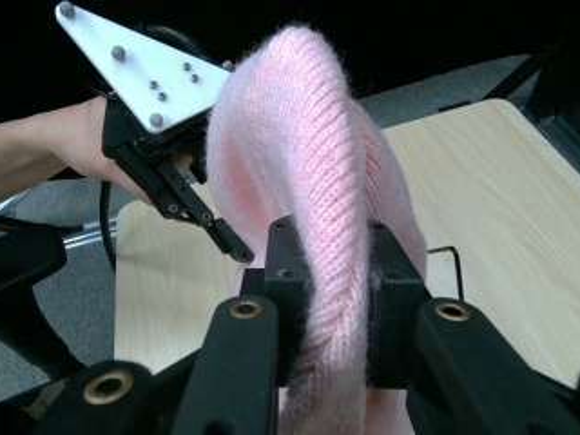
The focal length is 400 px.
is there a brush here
no
